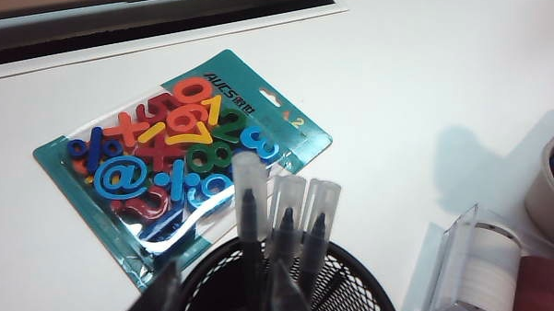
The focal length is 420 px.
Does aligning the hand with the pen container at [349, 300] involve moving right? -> yes
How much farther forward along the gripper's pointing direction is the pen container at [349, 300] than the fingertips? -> 55 mm
